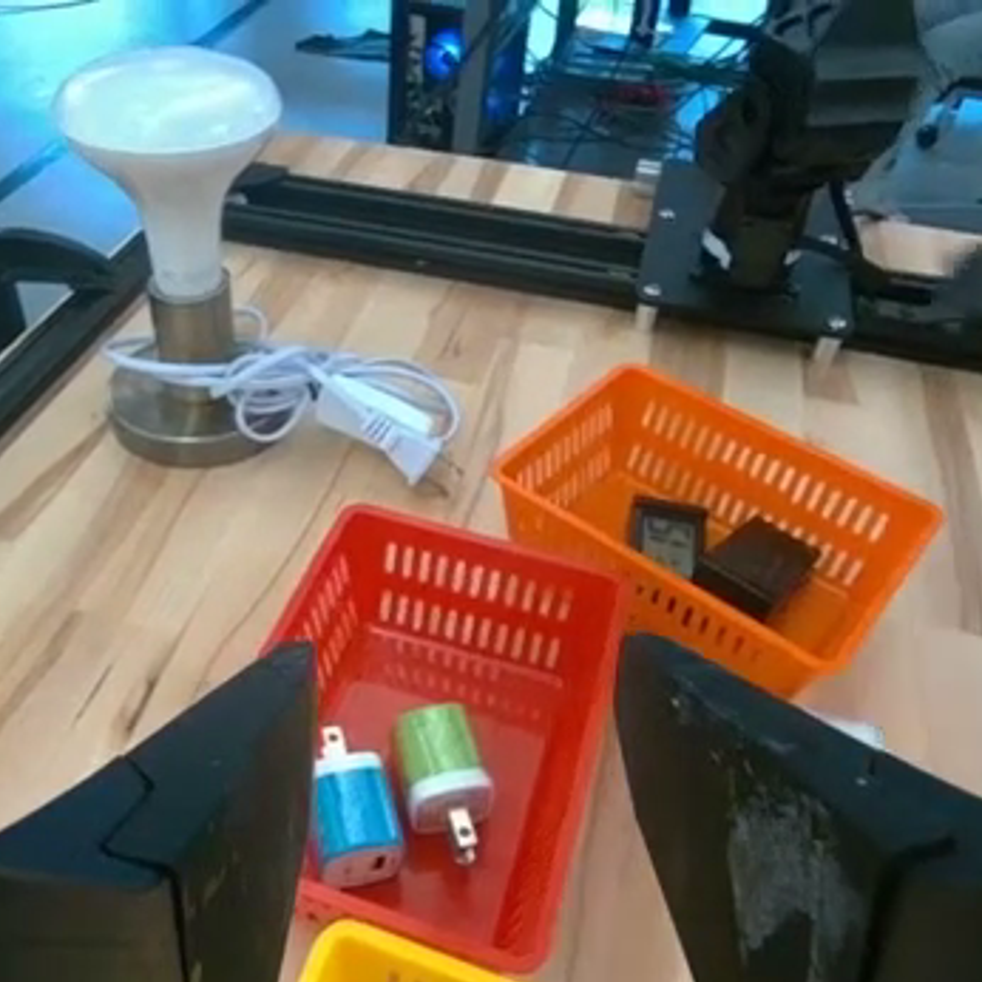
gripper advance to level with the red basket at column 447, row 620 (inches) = 9.5
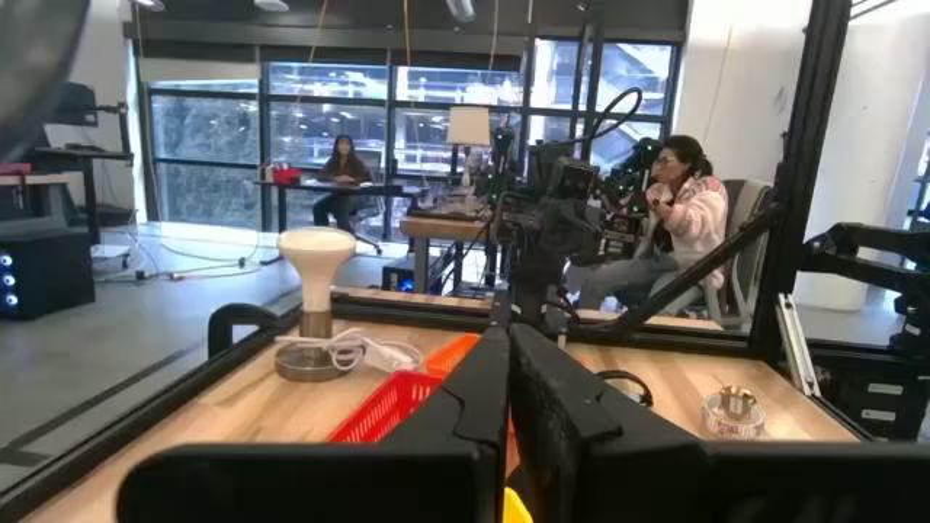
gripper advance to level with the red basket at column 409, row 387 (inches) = 12.1
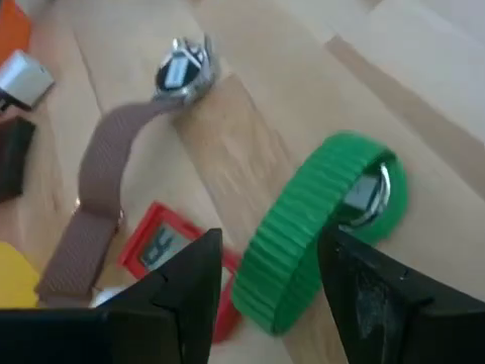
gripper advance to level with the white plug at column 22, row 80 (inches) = 6.4
